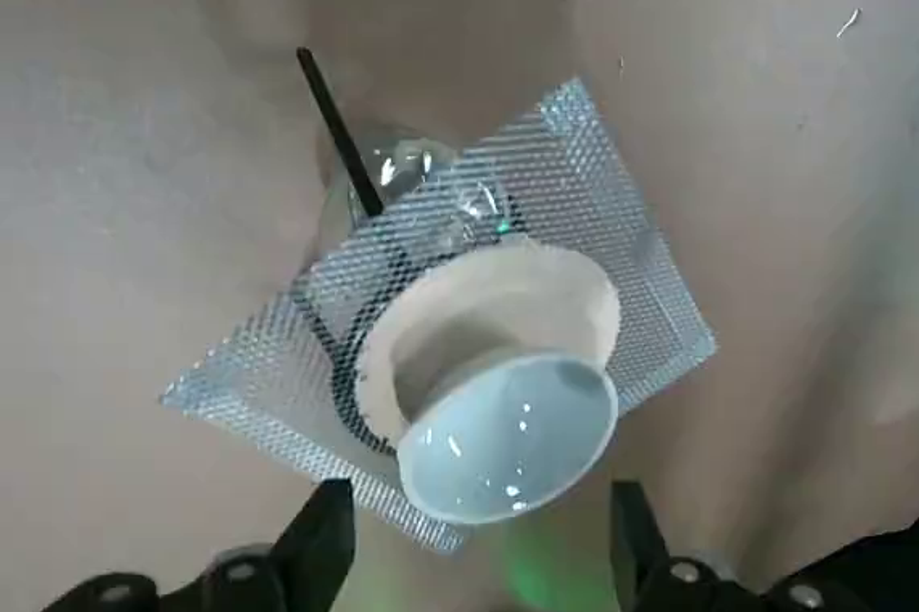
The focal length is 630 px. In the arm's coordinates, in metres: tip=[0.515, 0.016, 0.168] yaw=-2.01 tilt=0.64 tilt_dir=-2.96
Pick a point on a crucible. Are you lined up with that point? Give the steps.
Crucible: pixel (502, 429)
Spot straight below the gripper: (459, 445)
Error right in the picture ≈ 0.013 m
Error up in the picture ≈ 0.001 m
Picture right, in the arm's axes = (cos(yaw), sin(yaw)) = (cos(-2.01), sin(-2.01)) = (-0.425, -0.905)
Picture up, in the arm's axes = (-sin(yaw), cos(yaw)) = (0.905, -0.425)
Move = error right × picture right + error up × picture up = 0.013 × (-0.425, -0.905) + 0.001 × (0.905, -0.425) = (-0.005, -0.012) m
Target = tip + move = (0.515, 0.016) + (-0.005, -0.012) = (0.510, 0.004) m
Distance to move = √((-0.005)² + (-0.012)²) = 0.013 m
Lined up (within 0.02 m)? 0.013 < 0.02, so yes
